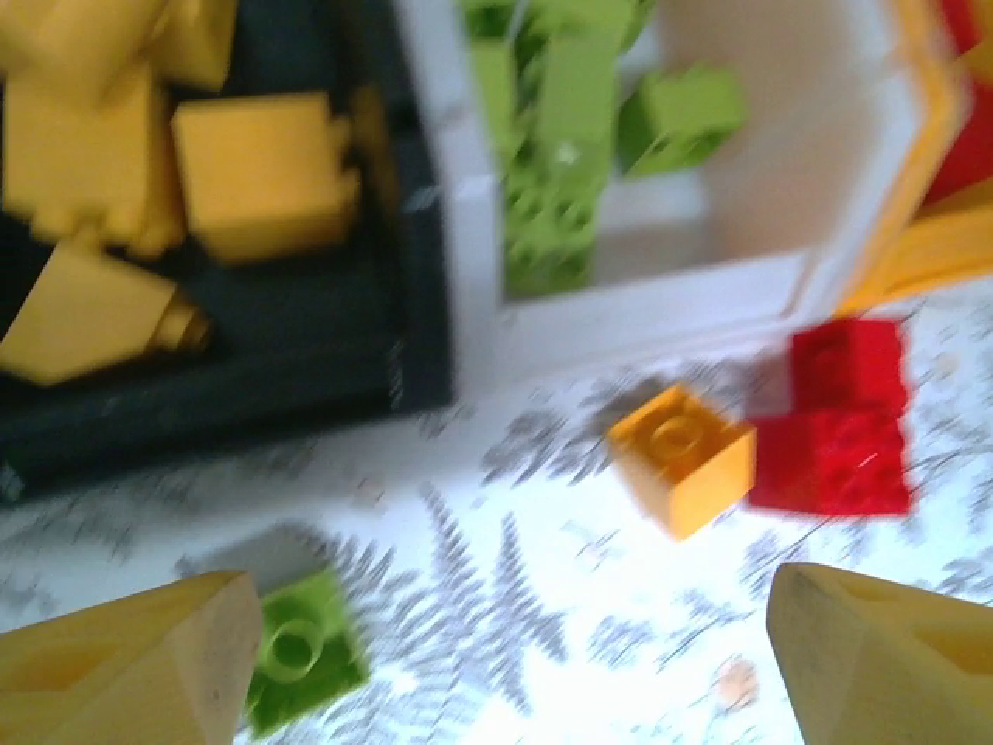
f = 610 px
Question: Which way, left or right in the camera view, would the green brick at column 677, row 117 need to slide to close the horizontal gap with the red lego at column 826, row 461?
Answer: Right

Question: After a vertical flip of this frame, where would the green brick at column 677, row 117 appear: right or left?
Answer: Right

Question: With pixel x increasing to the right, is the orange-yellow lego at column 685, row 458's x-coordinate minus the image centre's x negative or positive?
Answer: Positive

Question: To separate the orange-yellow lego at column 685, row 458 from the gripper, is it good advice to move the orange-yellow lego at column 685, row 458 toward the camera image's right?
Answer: Yes

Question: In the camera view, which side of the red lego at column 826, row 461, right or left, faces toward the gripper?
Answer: Left

